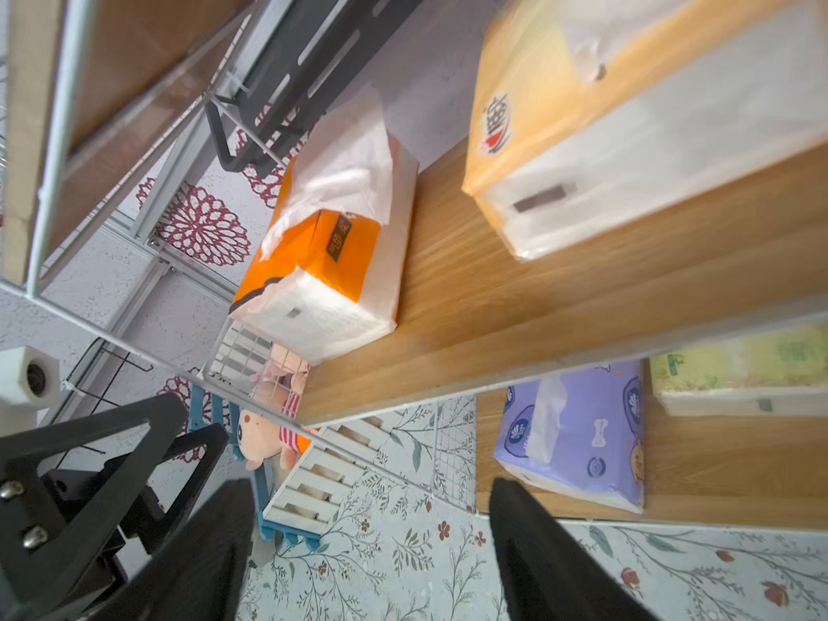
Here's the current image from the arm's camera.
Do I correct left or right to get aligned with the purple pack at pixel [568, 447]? right
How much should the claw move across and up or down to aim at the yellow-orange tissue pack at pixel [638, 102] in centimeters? 7.7 centimetres right; 9.2 centimetres up
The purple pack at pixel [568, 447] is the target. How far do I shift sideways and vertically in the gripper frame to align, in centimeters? 15.8 centimetres right; 13.3 centimetres down
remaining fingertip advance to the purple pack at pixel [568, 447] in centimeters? 14.1 centimetres
